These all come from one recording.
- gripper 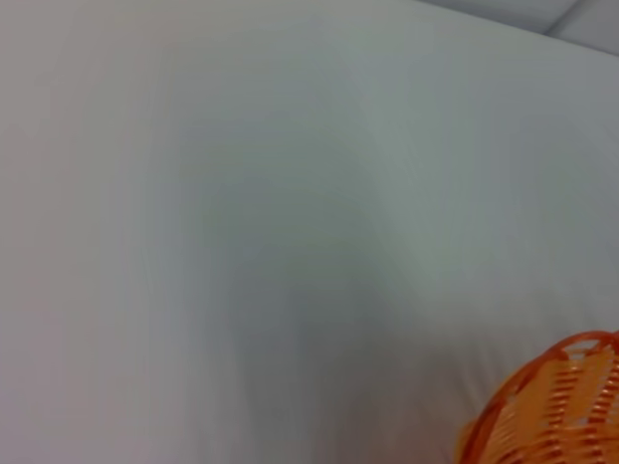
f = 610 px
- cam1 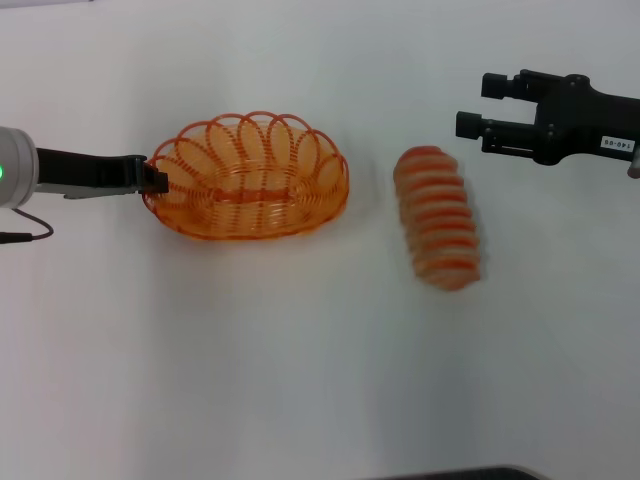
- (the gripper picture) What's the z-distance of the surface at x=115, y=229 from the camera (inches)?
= 8.6
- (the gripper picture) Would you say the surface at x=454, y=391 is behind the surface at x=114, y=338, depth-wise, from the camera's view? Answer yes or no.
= Yes.
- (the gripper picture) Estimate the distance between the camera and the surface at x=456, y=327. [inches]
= 11.1
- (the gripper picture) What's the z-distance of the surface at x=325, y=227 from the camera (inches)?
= 10.6
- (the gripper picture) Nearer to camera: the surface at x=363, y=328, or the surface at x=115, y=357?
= surface at x=115, y=357
